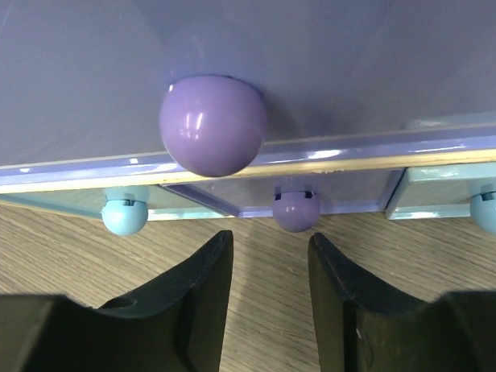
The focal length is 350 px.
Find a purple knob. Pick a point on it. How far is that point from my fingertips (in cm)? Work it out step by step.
Where the fingertips would meet: at (268, 240), depth ≈ 14.9 cm
Purple knob: at (214, 117), depth ≈ 5.9 cm
Forward = object depth − fingertip depth = 5.9 − 14.9 = -9.0 cm
Right of the fingertips ≈ -0.7 cm
Down from the fingertips ≈ -3.2 cm
Total distance = √(forward² + right² + down²) = √((-9.0)² + (-0.7)² + (-3.2)²) = 9.6 cm
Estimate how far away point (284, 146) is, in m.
0.092
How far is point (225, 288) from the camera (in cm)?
12.4
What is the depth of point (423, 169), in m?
0.095
